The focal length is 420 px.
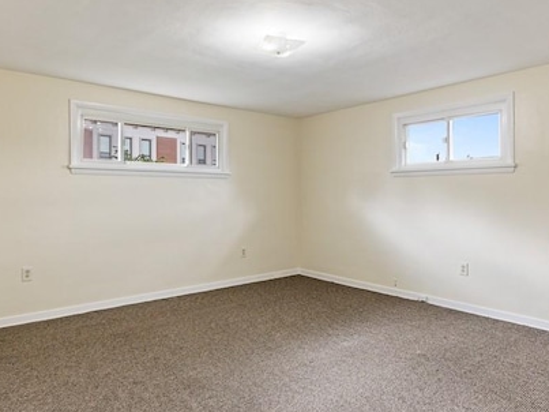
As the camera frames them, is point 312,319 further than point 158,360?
Yes

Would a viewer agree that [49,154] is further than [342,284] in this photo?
No

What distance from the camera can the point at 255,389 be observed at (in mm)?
2578

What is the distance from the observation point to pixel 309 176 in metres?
5.97

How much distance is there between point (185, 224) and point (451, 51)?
10.8ft

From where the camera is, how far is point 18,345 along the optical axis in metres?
3.24

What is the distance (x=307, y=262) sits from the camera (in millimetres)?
6076

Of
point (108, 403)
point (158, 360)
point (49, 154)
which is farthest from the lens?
point (49, 154)

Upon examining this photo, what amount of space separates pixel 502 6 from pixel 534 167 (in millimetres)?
1798

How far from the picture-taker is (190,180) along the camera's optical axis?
4.98m

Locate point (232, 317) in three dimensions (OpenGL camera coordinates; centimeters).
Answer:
(-41, -107, -405)

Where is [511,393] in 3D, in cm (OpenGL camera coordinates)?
(141, -111, -254)

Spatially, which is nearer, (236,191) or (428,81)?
(428,81)

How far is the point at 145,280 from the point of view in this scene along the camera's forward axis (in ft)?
15.1

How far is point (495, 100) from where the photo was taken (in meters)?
4.02

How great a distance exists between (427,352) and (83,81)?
3952 millimetres

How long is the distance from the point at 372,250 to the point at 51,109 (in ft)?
12.7

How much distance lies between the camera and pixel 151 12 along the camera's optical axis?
2557 millimetres

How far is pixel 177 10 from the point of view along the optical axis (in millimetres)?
2528

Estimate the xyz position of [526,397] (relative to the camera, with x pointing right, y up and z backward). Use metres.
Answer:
(1.46, -1.11, -2.49)

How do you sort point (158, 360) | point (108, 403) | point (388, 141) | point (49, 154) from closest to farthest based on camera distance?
point (108, 403) < point (158, 360) < point (49, 154) < point (388, 141)

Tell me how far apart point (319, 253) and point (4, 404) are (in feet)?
13.7

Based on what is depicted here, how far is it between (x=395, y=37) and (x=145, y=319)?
325cm
